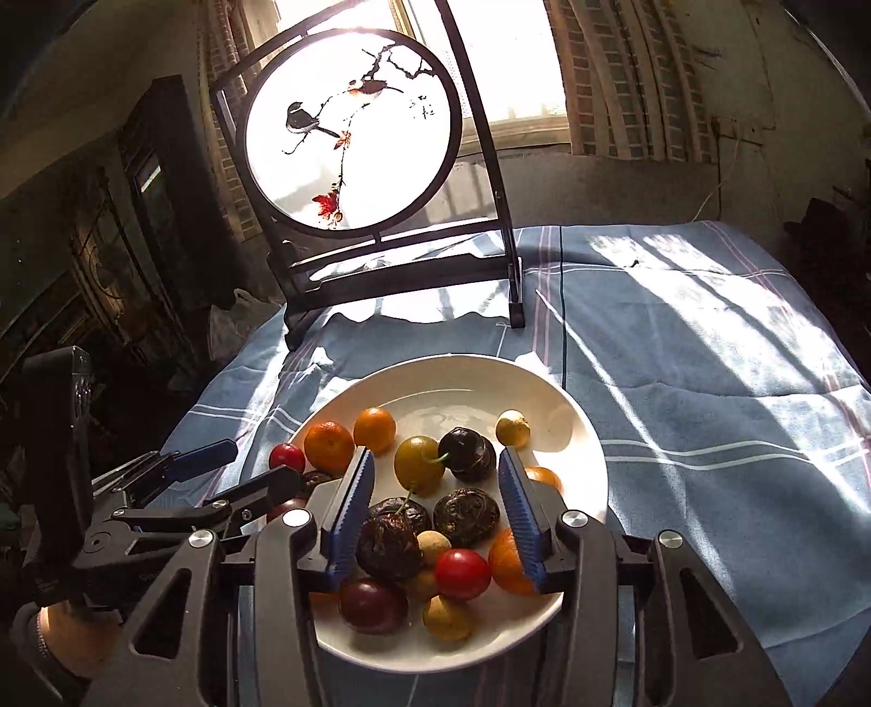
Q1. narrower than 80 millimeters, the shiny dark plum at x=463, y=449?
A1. Yep.

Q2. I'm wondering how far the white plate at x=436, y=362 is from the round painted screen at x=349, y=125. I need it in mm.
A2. 315 millimeters

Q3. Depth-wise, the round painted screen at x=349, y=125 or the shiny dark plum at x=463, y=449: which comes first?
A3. The nearer one is the shiny dark plum.

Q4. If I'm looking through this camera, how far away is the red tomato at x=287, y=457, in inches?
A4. Roughly 9.5 inches from the viewpoint.

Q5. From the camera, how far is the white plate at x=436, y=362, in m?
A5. The camera is 0.308 meters from the white plate at x=436, y=362.

